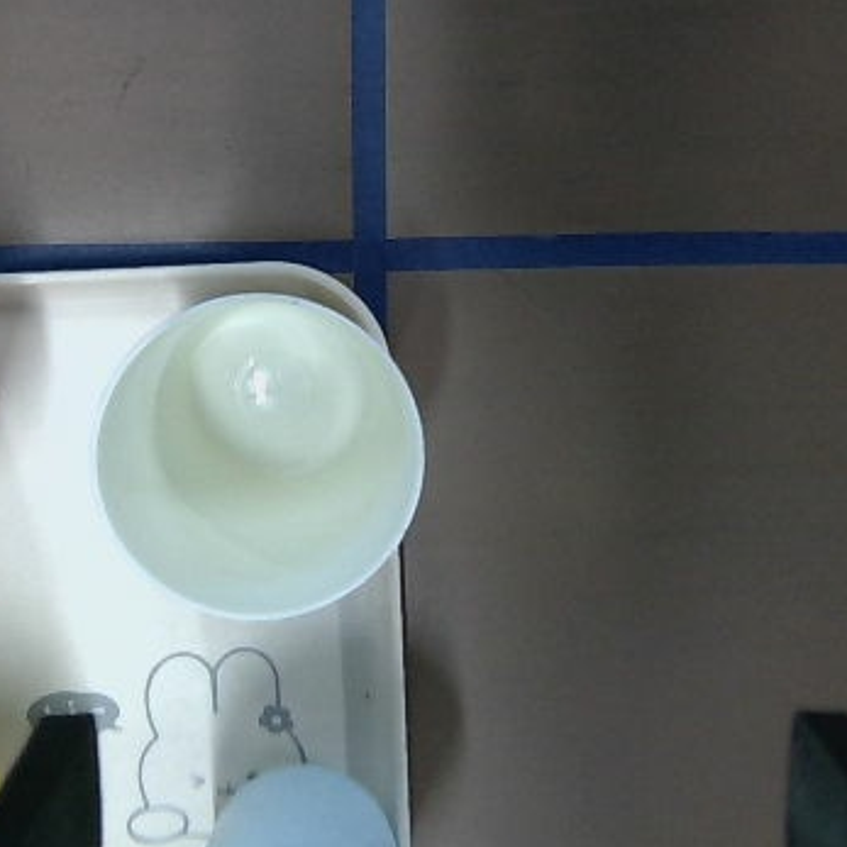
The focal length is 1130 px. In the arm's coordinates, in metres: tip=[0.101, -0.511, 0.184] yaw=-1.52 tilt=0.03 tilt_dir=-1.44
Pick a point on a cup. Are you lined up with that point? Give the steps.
Cup: pixel (259, 450)
Where the gripper would land: (407, 523)
Error right in the image ~ -0.041 m
Error up in the image ~ 0.002 m
Image right, in the arm's axes = (cos(yaw), sin(yaw)) = (cos(-1.52), sin(-1.52)) = (0.051, -0.999)
Image up, in the arm's axes = (-sin(yaw), cos(yaw)) = (0.999, 0.051)
Move = error right * image right + error up * image up = -0.041 * (0.051, -0.999) + 0.002 * (0.999, 0.051) = (0.000, 0.041) m
Goal = tip + move = (0.101, -0.511) + (0.000, 0.041) = (0.101, -0.470) m
Length of the move = sqrt(0.000**2 + 0.041**2) = 0.041 m
Lined up (within 0.02 m)? 0.041 >= 0.02, so no
